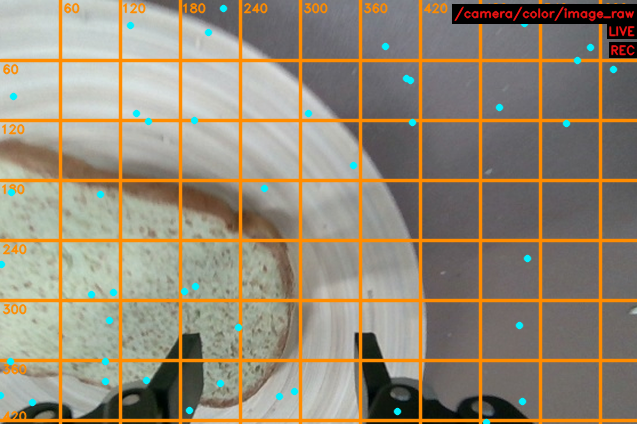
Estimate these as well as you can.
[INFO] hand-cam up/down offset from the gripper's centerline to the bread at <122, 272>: up 2.1cm
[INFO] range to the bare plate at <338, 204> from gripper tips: 6.2cm
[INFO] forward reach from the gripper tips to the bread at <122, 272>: 3.2cm
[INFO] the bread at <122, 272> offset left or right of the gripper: left 6.9cm
